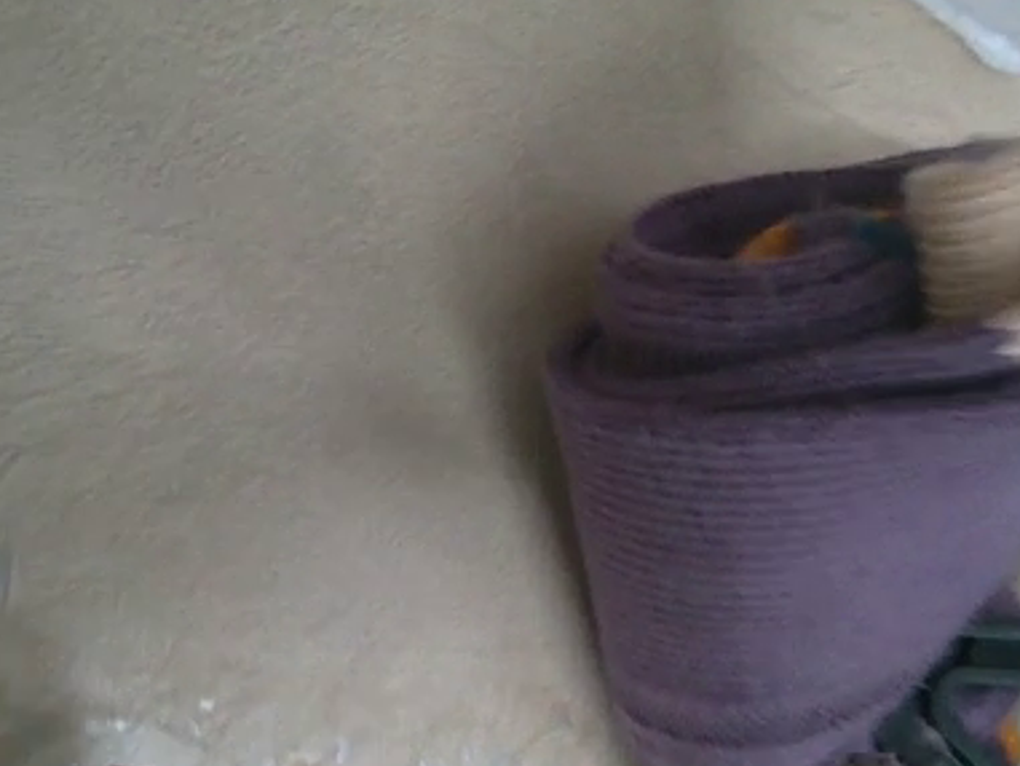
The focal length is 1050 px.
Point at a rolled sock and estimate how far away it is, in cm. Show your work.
Position in the image: (815, 598)
Edge pixels: (588, 319), (1019, 570)
Span in the image = √((1019 − 588)² + (570 − 319)²) = 499 px
Actual span ≈ 5.7 cm
Depth = focal length × actual span / span in the image = 1050 × 5.7 / 499 = 12.0 cm
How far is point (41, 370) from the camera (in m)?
0.098
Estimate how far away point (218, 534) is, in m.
0.111
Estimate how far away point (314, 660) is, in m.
0.120
